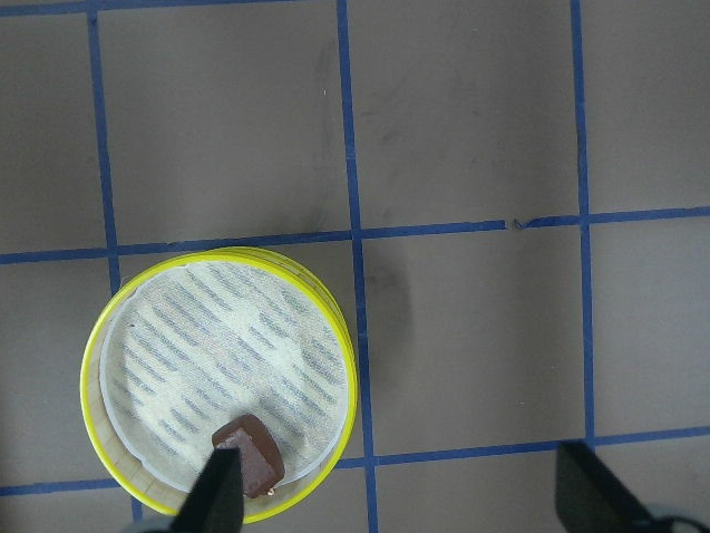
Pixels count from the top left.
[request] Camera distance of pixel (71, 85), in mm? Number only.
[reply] 503
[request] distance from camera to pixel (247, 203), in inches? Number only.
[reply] 20.4
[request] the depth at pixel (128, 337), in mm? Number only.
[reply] 437
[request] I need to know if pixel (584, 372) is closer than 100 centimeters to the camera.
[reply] Yes
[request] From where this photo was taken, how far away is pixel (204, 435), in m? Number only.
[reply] 0.446
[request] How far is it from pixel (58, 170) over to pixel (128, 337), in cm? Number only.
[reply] 19.8
